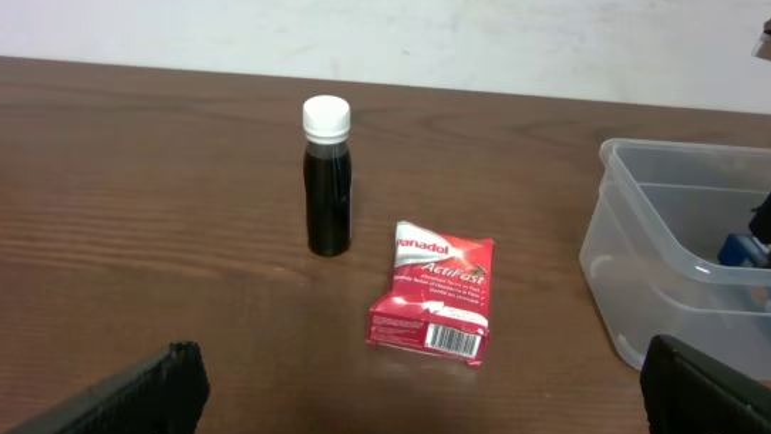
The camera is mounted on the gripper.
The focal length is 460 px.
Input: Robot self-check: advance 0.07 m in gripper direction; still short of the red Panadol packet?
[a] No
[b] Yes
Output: b
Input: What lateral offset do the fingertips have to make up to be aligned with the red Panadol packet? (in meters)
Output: 0.012 m to the right
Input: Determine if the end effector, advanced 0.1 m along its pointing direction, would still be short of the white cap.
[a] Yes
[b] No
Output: a
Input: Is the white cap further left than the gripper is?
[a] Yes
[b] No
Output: a
